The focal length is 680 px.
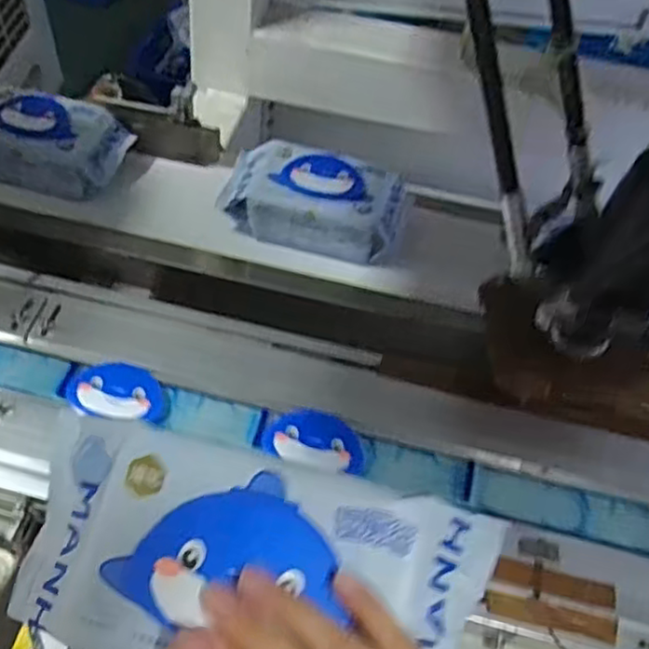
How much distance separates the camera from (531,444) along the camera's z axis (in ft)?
2.204

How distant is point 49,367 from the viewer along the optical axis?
65.2 cm

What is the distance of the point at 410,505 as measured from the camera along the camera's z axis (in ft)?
0.975

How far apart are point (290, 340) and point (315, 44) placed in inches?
20.38

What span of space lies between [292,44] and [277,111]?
0.564 ft

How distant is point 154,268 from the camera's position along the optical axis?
2.937 ft

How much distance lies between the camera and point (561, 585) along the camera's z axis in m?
0.569

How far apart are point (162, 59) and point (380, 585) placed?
195.5 cm

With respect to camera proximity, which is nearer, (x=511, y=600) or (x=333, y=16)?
(x=511, y=600)

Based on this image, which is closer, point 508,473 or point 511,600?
point 511,600

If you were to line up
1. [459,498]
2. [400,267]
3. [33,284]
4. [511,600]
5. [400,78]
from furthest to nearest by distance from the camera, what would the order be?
[400,78], [400,267], [33,284], [459,498], [511,600]

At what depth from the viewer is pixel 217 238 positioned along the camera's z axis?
89.9 centimetres

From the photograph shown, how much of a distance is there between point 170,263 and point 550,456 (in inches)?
20.32

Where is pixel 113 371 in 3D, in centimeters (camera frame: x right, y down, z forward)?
(-21.0, 4.9, 65.6)

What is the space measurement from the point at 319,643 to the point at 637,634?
17.14 inches

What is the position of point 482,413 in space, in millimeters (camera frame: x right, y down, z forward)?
(152, 95, 689)

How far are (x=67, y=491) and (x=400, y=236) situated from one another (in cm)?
59.9

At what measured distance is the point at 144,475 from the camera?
29.8 cm

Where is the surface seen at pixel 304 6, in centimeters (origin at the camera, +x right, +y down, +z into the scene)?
(-4.1, -43.7, 111.8)

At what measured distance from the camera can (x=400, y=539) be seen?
0.941 feet

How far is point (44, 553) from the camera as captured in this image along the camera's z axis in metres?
0.309

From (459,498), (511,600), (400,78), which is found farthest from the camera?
(400,78)

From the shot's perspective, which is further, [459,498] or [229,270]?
[229,270]
